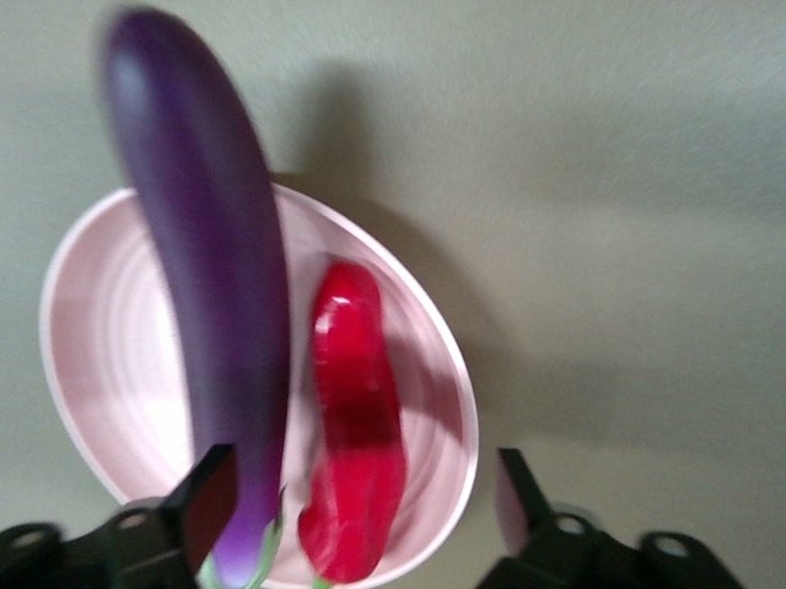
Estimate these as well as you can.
For the hand to aim right at the pink plate at 87,356, up or down according to its camera?
Up.
Teleop check — nudging the hand 3 in forward, would it still be short of the pink plate at 87,356?
No.
The pink plate at 87,356, left of the hand or right of it?
Left.
